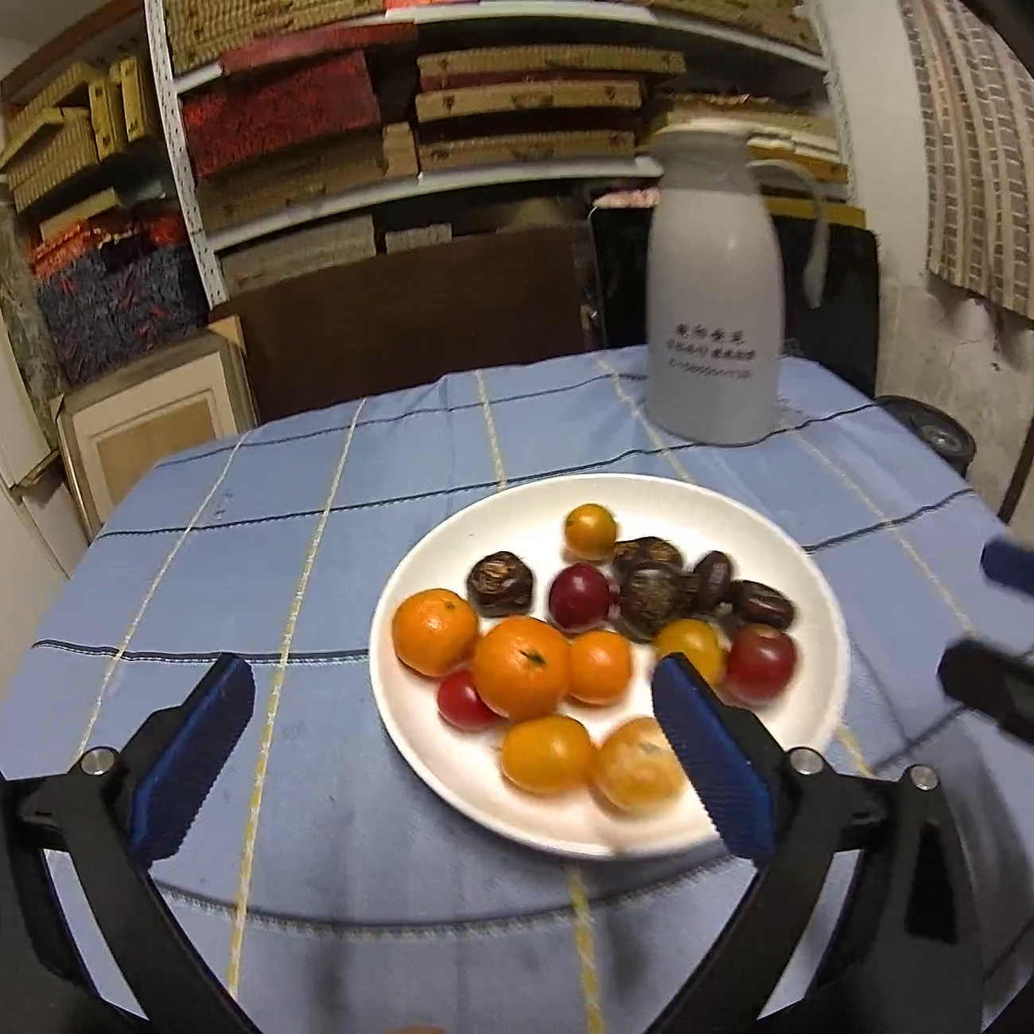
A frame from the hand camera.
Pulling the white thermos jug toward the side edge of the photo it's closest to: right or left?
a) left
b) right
b
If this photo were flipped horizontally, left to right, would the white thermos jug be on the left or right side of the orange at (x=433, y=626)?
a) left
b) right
a
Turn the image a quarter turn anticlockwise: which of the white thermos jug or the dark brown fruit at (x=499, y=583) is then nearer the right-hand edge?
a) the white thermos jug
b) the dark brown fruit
b
